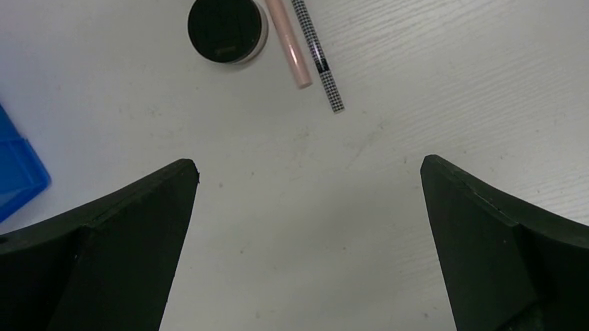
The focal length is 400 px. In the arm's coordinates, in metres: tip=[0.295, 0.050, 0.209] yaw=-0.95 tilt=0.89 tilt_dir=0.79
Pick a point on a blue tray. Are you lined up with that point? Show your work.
Blue tray: at (15, 161)
Where the gripper would land, going straight down: (361, 135)
Gap right in the image ≈ -0.322 m
Gap up in the image ≈ -0.023 m
Image right, in the arm's axes = (cos(yaw), sin(yaw)) = (cos(-0.95), sin(-0.95)) = (0.582, -0.813)
Image up, in the arm's axes = (-sin(yaw), cos(yaw)) = (0.813, 0.582)
Move = gap right × image right + gap up × image up = -0.322 × (0.582, -0.813) + (-0.023) × (0.813, 0.582) = (-0.206, 0.248) m
Goal = tip + move = (0.295, 0.050) + (-0.206, 0.248) = (0.089, 0.298) m
Length of the move = √((-0.206)² + 0.248²) = 0.322 m
Lined up (within 0.02 m)? 0.322 ≥ 0.02, so no
